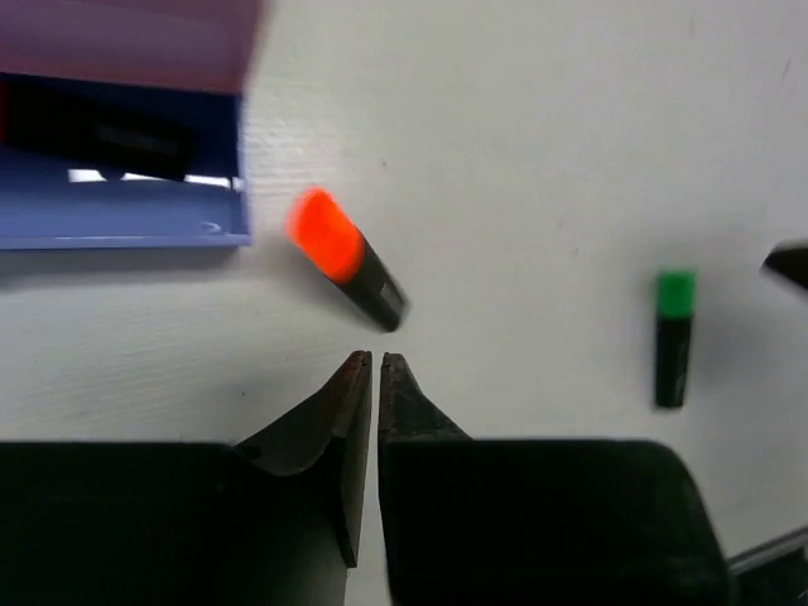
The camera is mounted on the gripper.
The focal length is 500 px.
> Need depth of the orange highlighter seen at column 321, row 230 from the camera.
Approx. 7.6in
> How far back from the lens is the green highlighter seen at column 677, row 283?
Approx. 14.0in
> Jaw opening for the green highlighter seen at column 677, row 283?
Approx. 0.9in
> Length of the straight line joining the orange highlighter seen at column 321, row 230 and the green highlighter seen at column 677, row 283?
Approx. 11.1in
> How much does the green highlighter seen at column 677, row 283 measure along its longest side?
Approx. 4.1in
